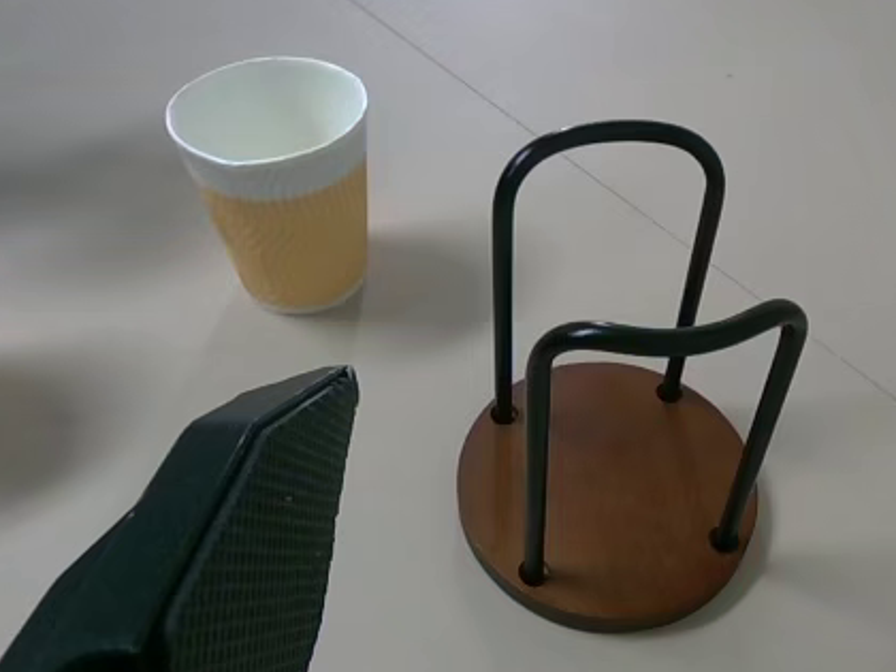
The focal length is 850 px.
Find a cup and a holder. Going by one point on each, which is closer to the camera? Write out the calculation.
Cup: at (265, 129), depth ≈ 33.9 cm
Holder: at (636, 542), depth ≈ 27.8 cm
Comparison: 27.8 < 33.9
Closer: holder
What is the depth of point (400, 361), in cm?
33.7
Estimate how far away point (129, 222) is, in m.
0.383
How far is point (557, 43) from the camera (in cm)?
53.6
